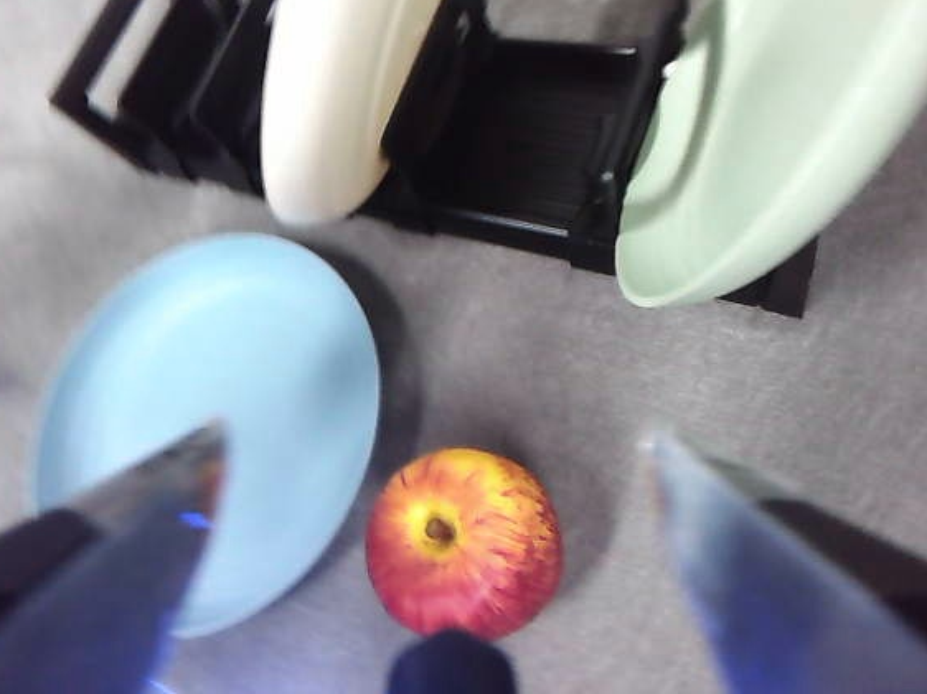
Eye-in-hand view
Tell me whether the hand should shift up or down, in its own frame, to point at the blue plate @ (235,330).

You'd move down.

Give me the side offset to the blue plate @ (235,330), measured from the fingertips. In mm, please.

Just about 112 millimeters left.

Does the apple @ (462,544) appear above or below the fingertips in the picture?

The apple @ (462,544) appears below the fingertips in the picture.

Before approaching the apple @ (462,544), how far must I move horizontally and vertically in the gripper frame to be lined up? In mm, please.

It's 7 millimeters right and 103 millimeters down in the gripper's frame.

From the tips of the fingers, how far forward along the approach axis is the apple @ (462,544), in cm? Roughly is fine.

Still 11 centimeters.

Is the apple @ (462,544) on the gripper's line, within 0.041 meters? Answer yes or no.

No.

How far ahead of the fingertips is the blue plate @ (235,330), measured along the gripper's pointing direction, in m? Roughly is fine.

The blue plate @ (235,330) is 0.27 meters ahead.

